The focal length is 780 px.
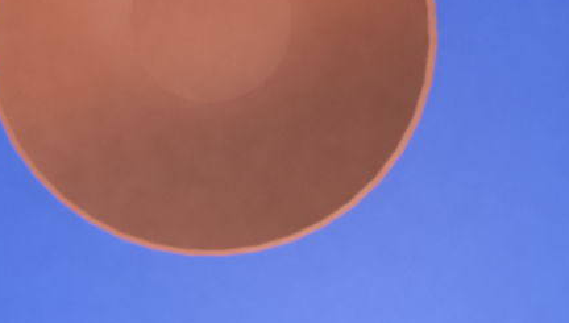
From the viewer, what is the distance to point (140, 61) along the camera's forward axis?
0.388 meters

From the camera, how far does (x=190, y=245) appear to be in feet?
1.203

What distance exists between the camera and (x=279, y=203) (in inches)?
14.99

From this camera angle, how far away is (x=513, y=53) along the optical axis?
40.5 cm

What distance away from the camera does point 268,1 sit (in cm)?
38.1

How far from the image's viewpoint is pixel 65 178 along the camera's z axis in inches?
13.99

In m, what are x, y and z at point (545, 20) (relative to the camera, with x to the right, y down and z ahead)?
(0.128, -0.069, 0.399)

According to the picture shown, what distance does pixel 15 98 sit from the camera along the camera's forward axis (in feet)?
1.116

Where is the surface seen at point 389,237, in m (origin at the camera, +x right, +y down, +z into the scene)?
(0.058, 0.043, 0.443)

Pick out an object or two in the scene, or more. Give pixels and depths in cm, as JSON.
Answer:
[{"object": "bowl", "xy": [208, 48], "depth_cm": 38.8}]

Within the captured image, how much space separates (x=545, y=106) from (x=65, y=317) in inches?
11.52

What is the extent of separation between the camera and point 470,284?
45.9 centimetres
